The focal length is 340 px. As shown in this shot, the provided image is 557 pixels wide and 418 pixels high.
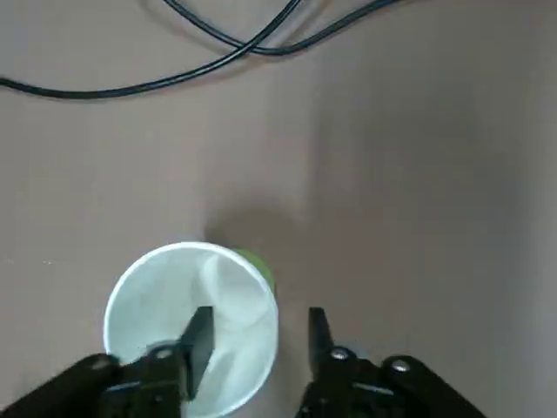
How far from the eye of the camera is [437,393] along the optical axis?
8.8cm

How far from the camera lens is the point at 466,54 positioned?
22.2 cm

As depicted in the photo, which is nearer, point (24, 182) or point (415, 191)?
point (415, 191)

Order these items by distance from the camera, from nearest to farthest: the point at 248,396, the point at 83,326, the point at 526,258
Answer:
the point at 248,396, the point at 526,258, the point at 83,326

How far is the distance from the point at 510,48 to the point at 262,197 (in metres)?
0.19

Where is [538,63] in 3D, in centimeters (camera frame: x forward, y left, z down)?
(21.9, -16.8, -9.8)

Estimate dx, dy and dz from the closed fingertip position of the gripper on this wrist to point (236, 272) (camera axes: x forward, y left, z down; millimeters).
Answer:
(70, 21, -12)

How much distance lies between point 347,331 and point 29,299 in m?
0.23

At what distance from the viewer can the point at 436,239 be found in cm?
22.0

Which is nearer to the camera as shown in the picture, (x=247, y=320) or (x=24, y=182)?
(x=247, y=320)

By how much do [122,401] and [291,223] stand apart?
0.15 m

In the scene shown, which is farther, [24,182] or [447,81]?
[24,182]

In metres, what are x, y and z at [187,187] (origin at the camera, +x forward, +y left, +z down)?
(0.235, 0.064, -0.018)

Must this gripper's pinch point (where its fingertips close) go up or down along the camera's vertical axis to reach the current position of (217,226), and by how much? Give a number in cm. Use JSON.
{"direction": "up", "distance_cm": 4.2}

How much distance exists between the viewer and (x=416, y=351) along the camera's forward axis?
219mm

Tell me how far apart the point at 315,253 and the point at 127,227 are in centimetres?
13.3

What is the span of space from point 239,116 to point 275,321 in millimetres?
147

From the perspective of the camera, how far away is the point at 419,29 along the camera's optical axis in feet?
0.74

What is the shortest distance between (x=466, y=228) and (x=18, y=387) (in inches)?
12.99

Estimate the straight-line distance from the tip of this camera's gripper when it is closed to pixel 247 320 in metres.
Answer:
0.07

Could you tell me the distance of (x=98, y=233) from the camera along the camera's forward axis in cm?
23.9

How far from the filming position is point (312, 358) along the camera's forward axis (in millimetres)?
125

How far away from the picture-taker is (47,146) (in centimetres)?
24.4

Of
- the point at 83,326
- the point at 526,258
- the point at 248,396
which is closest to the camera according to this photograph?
the point at 248,396

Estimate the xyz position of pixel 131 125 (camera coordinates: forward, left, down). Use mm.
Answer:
(239, 105, -63)

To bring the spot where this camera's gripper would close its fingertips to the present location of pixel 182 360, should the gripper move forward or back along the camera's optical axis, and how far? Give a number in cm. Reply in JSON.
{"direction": "back", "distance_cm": 4.8}

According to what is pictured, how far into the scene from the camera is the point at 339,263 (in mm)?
225
